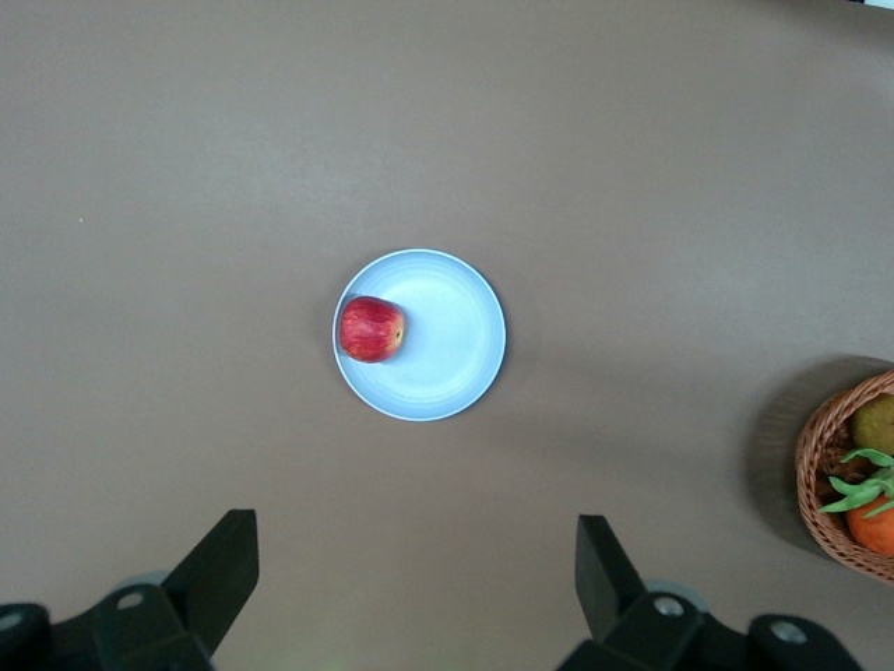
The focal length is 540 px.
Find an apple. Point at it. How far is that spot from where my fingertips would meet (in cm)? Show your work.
Where the fingertips would meet: pixel (417, 546), depth ≈ 16.4 cm
Apple: pixel (372, 329), depth ≈ 57.3 cm
Forward = object depth - fingertip depth = 57.3 - 16.4 = 40.9 cm
Right of the fingertips ≈ -7.3 cm
Down from the fingertips ≈ -7.5 cm
Straight-line distance = √(forward² + right² + down²) = √(40.9² + (-7.3)² + (-7.5)²) = 42.2 cm
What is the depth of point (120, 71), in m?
0.62
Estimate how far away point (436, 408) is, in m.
0.64
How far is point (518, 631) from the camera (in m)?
0.69
